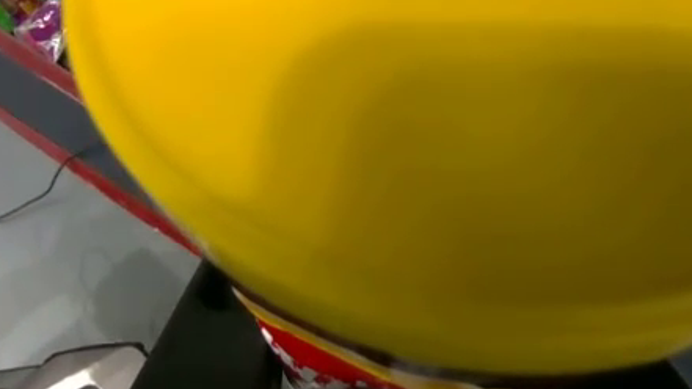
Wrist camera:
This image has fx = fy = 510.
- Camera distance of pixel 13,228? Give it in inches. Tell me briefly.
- The depth is 49.1 inches.
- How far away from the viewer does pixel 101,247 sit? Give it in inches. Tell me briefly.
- Estimated at 48.1 inches.
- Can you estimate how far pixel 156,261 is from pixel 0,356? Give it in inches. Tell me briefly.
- Approximately 15.3 inches.
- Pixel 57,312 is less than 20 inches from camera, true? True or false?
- false
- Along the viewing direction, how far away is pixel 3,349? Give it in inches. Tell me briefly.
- Roughly 45.6 inches from the viewpoint.
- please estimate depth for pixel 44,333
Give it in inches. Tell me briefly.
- 46.0 inches, roughly.
